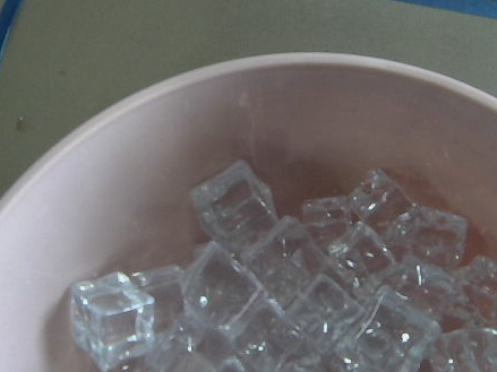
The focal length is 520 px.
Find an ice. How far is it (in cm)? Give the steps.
Position in the image: (234, 204)
Opposite edges: (202, 228), (268, 187)
Span in the image = sqrt((268 - 202)**2 + (228 - 187)**2) = 78 px
Actual span ~ 2.8 cm
Depth = focal length * actual span / span in the image = 520 * 2.8 / 78 = 18.7 cm
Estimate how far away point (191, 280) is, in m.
0.185
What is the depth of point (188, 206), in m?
0.193
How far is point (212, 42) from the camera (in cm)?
25.0
